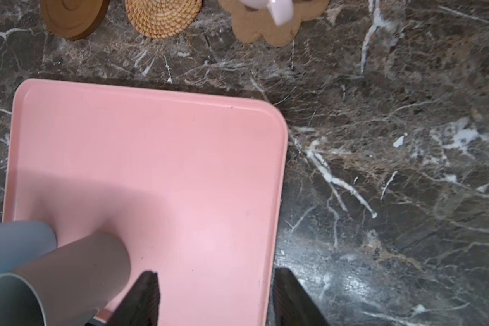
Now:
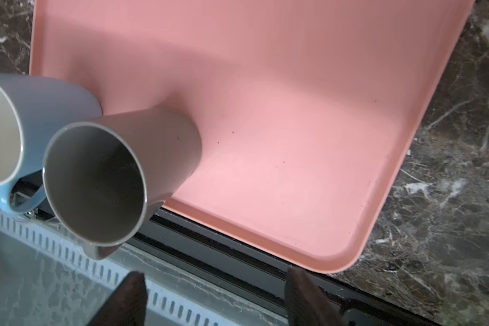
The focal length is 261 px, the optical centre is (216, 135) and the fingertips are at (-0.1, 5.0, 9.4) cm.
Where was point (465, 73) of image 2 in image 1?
[305, 186]
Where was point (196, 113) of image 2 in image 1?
[123, 234]
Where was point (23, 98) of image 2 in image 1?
out of view
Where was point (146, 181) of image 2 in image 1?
[46, 316]
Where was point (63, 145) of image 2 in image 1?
out of view
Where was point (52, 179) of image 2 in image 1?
out of view
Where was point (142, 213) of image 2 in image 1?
out of view
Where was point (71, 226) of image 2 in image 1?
out of view
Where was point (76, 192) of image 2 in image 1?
out of view
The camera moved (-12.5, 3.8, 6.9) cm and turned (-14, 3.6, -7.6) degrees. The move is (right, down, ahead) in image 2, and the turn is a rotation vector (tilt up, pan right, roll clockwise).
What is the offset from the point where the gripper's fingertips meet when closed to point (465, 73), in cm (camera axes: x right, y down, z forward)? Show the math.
In image 1: (305, 186)
Lens distortion: small
Corrected for the turn = (305, 186) rotated by (14, -3.6, 7.6) degrees = (282, 131)
Disparity in x = 282 - 465 = -183 px
Pixels from centre = 282 - 216 = 66 px
Depth = (focal length · move right - pixels from centre · move ahead) / disparity = (261 · (-12.5) - 66 · 6.9) / (-183) = (-3262.5 - 455.4) / (-183) = -3717.9 / (-183) = 20.3 cm
Right of the camera ≈ 19.4 cm
Down from the camera ≈ -4.5 cm
From the fingertips = (right, down, depth) - fingertips = (19.4, -4.5, 20.3) - (-0.1, 5.0, 9.4) = (19.5, -9.5, 10.9) cm
If I closed now, would that point be between the fingertips? no
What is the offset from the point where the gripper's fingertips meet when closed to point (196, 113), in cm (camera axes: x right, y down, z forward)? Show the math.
In image 1: (123, 234)
Lens distortion: small
Corrected for the turn = (123, 234) rotated by (14, -3.6, 7.6) degrees = (102, 154)
Disparity in x = 102 - 196 = -94 px
Pixels from centre = 102 - 216 = -114 px
Depth = (focal length · move right - pixels from centre · move ahead) / disparity = (261 · (-12.5) - (-114) · 6.9) / (-94) = (-3262.5 - (-786.6)) / (-94) = -2475.9 / (-94) = 26.3 cm
Right of the camera = (x - centre x) · depth / focal length = (196 - 216) · 26.3 / 261 = -2.0 cm
Down from the camera = (y - centre y) · depth / focal length = (113 - 135) · 26.3 / 261 = -2.2 cm
From the fingertips = (right, down, depth) - fingertips = (-2.0, -2.2, 26.3) - (-0.1, 5.0, 9.4) = (-1.9, -7.2, 16.9) cm
If I closed now, would that point be between the fingertips? no
